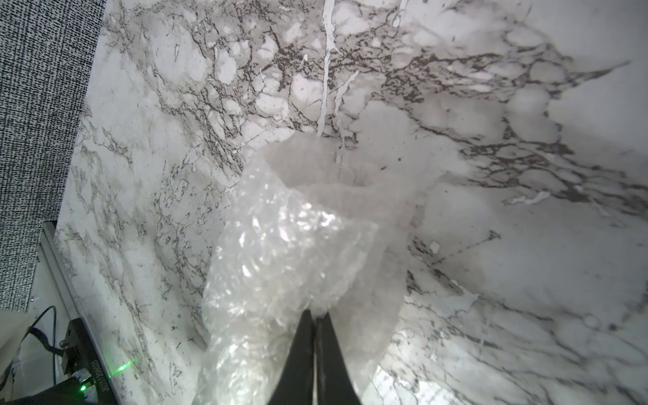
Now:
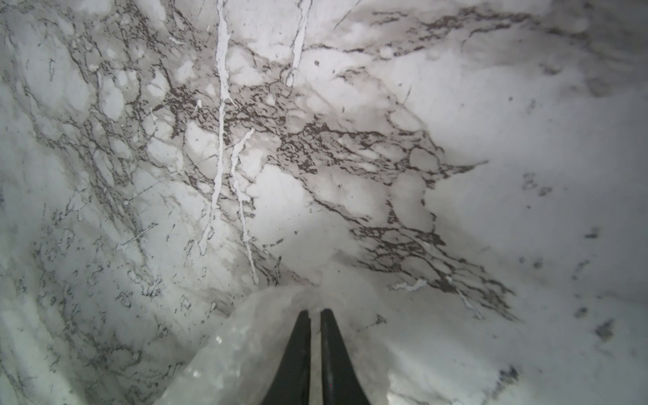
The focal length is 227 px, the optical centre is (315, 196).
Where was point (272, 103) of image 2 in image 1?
[378, 45]
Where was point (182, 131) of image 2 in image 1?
[289, 83]
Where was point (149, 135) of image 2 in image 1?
[257, 91]
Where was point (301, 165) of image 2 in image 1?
[406, 96]
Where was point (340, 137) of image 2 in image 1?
[450, 64]
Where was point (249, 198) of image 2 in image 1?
[352, 134]
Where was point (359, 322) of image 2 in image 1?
[468, 239]
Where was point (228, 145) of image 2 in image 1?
[332, 89]
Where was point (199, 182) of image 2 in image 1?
[303, 125]
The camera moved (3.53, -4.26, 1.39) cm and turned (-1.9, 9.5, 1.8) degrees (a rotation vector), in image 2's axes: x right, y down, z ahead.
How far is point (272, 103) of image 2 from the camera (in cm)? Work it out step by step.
Same point in image 1: (378, 45)
Lens distortion: small, but non-square pixels can throw off triangulation
Depth by eye ≈ 12.3 cm
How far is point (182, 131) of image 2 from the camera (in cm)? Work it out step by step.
Same point in image 1: (289, 83)
Lens distortion: small, but non-square pixels can throw off triangulation
Depth by eye ≈ 14.4 cm
